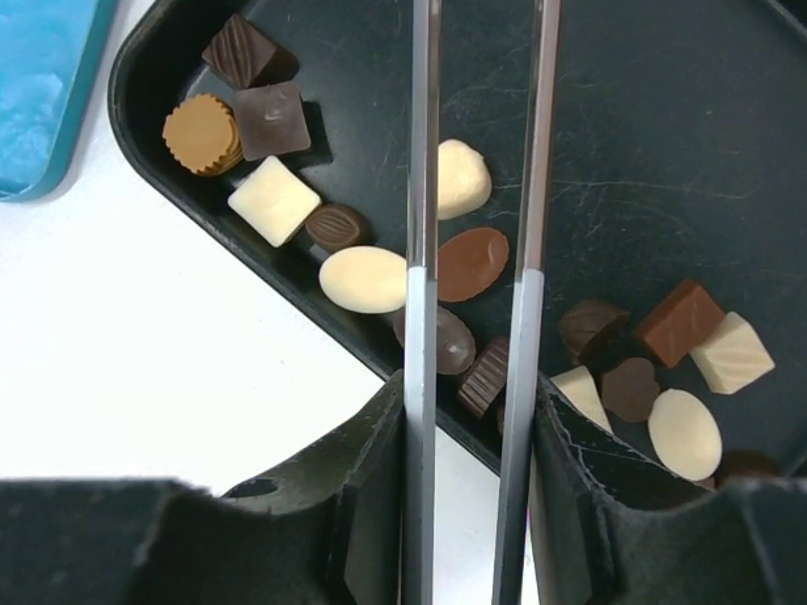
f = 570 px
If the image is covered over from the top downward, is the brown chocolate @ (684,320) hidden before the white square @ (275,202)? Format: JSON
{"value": "no"}
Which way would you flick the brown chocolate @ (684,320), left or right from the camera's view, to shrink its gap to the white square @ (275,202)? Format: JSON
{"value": "left"}
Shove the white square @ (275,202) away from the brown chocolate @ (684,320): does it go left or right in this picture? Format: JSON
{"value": "left"}
